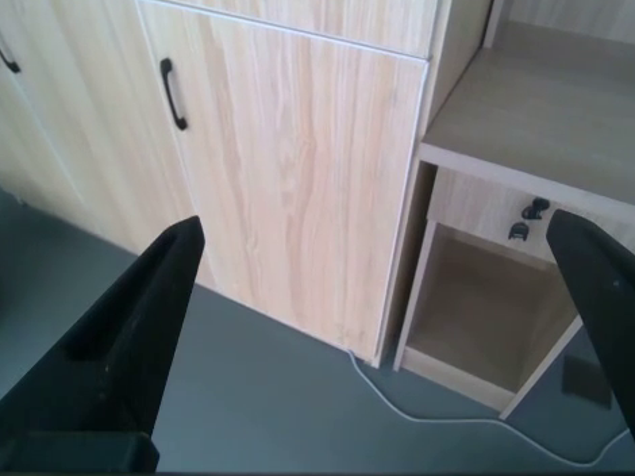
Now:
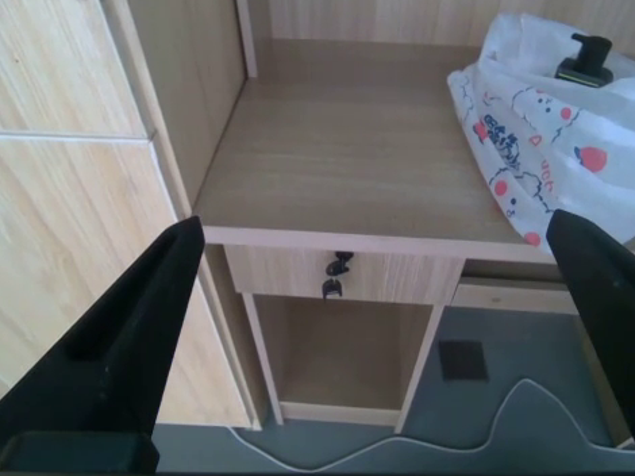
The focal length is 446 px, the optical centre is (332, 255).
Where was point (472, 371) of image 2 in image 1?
[593, 393]
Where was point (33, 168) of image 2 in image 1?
[327, 67]
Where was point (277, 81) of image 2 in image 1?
[509, 55]
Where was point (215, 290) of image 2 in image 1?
[409, 211]
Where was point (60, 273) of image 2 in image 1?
[298, 162]
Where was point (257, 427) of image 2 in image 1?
[375, 364]
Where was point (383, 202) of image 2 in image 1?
[592, 168]
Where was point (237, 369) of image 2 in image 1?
[390, 295]
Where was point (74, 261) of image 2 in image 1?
[314, 154]
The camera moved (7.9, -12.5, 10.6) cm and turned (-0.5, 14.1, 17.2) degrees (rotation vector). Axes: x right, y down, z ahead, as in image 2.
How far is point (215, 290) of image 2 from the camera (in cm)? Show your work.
Match in image 1: (409, 211)
Lens distortion: small
Corrected for the turn = (409, 211) rotated by (0.5, -14.1, -17.2) degrees = (283, 203)
Disparity in y = 203 - 290 = -87 px
Pixels from centre = 203 - 255 = -52 px
Depth = (focal length * move down - pixels from centre * move ahead) / disparity = (446 * (-12.5) - (-52) * 10.6) / (-87) = (-5575 - (-551.2)) / (-87) = -5023.8 / (-87) = 57.7 cm
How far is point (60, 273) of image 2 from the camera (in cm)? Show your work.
Match in image 1: (298, 162)
Lens distortion: small
Corrected for the turn = (298, 162) rotated by (0.5, -14.1, -17.2) degrees = (156, 185)
Disparity in x = 156 - 60 = 96 px
Pixels from centre = 156 - 332 = -176 px
Depth = (focal length * move right - pixels from centre * move ahead) / disparity = (446 * 7.9 - (-176) * 10.6) / 96 = (3523.4 - (-1865.6)) / 96 = 5389 / 96 = 56.1 cm
